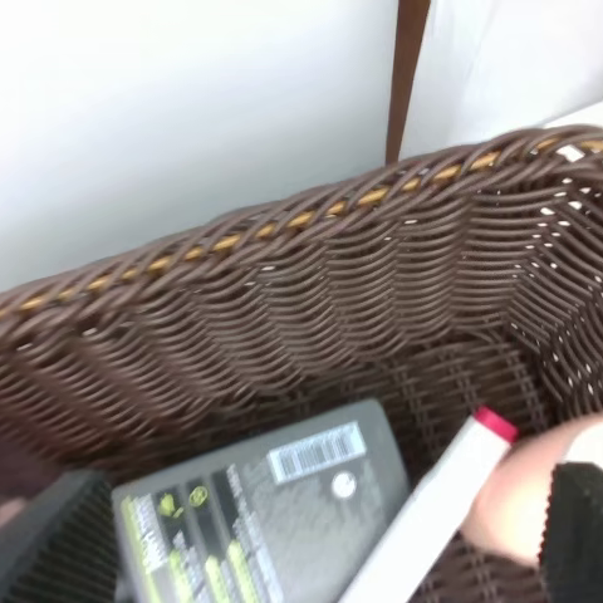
Q1. Under 50 mm from my fingertips to the white red-tipped marker?
A1. no

Q2. How far left or right of the fingertips is the gray box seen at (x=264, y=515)? Measure in mm.
A2. 17 mm to the left

Q3. In the wrist-mounted camera's picture, how far above or below the tool's aim does the gray box appear? Measure in mm.
A3. 88 mm down

